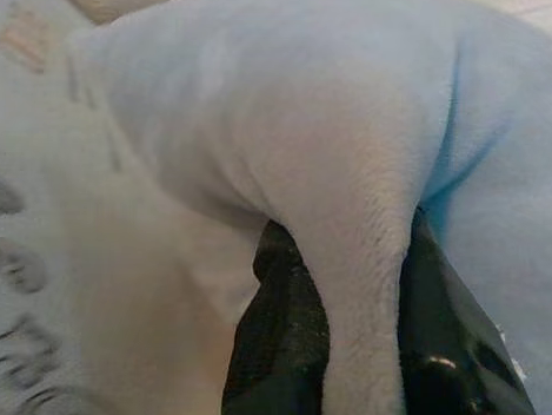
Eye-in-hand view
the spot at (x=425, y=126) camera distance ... 76 millimeters.
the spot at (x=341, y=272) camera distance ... 63 millimeters.
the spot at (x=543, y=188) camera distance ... 100 millimeters.
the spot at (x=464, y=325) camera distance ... 58 millimeters.
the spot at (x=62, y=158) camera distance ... 325 millimeters.
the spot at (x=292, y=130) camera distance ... 80 millimeters.
